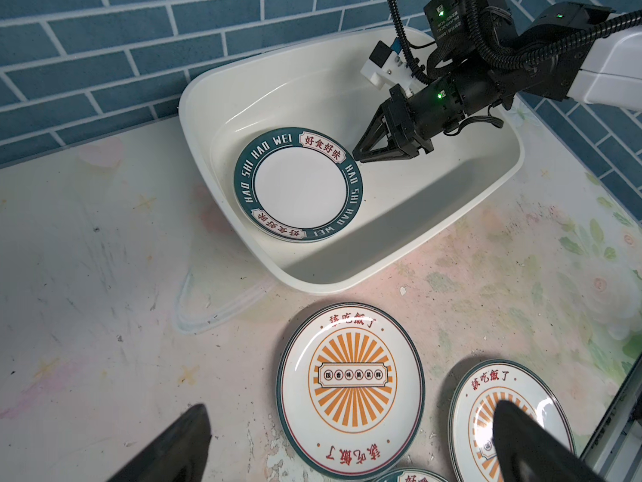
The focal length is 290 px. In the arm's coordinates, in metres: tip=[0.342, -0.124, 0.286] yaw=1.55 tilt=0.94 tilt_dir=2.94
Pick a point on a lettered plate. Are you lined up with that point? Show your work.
Lettered plate: pixel (299, 190)
Where the gripper would land if lowered straight down: (297, 394)
Error right in the picture ≈ -0.018 m
Error up in the picture ≈ 0.247 m
Picture right, in the arm's axes = (cos(yaw), sin(yaw)) = (cos(1.55), sin(1.55)) = (0.021, 1.000)
Picture up, in the arm's axes = (-sin(yaw), cos(yaw)) = (-1.000, 0.021)
Move = error right × picture right + error up × picture up = -0.018 × (0.021, 1.000) + 0.247 × (-1.000, 0.021) = (-0.247, -0.013) m
Target = tip + move = (0.342, -0.124) + (-0.247, -0.013) = (0.095, -0.137) m
Length of the move = √((-0.247)² + (-0.013)²) = 0.247 m
Lined up (within 0.02 m)? 0.247 ≥ 0.02, so no
